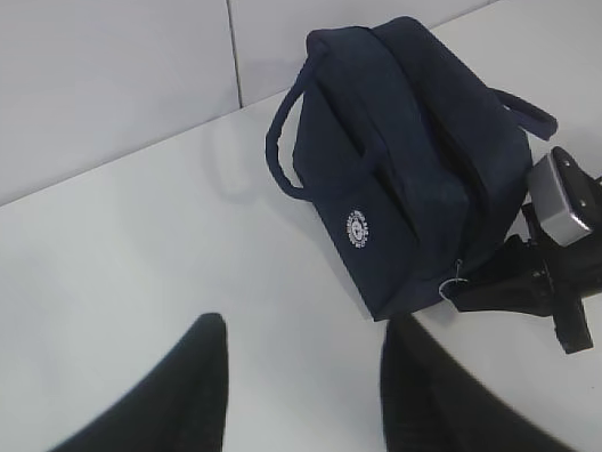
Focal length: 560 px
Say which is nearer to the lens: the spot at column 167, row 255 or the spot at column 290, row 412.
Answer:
The spot at column 290, row 412
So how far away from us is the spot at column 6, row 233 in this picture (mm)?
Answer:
574 mm
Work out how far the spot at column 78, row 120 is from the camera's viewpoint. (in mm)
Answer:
550 mm
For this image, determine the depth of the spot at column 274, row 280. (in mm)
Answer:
543 mm
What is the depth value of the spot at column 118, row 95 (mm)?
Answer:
551 mm
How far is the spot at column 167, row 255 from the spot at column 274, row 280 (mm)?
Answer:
111 mm
